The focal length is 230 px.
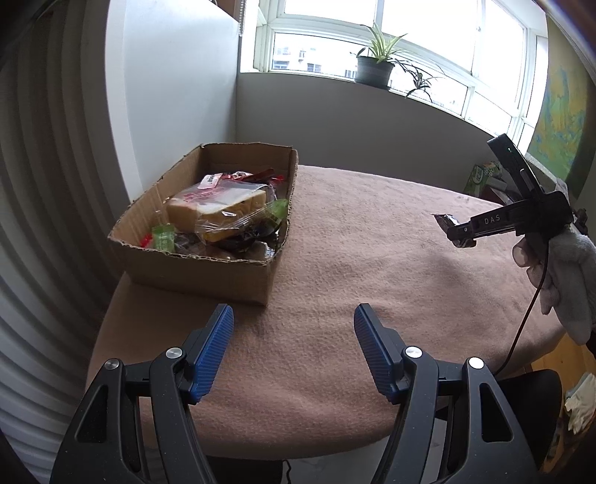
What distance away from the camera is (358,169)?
0.87 m

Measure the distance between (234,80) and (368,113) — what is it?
0.49 meters

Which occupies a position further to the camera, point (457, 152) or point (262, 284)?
point (457, 152)

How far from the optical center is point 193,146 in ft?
1.35

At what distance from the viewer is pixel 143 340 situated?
15.9 centimetres

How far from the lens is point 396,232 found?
12.25 inches

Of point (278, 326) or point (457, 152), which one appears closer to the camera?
point (278, 326)

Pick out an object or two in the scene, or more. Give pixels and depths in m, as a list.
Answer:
- open cardboard box [197, 268]: 0.163 m
- potted plant [374, 67]: 0.591 m
- wrapped bread slice [220, 212]: 0.195 m

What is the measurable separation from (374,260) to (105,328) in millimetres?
305

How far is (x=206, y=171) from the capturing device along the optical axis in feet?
1.21

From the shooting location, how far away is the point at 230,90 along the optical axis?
1.912 feet

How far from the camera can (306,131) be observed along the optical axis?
30.11 inches

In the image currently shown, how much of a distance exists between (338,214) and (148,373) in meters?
0.30

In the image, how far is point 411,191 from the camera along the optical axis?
0.41 meters

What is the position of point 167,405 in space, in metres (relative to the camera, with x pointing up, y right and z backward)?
(-0.046, -0.037, -0.047)

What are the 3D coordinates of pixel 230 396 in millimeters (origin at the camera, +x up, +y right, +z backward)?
(-109, -47, -138)

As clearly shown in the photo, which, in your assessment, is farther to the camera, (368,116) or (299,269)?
(368,116)

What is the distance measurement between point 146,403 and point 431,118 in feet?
3.59
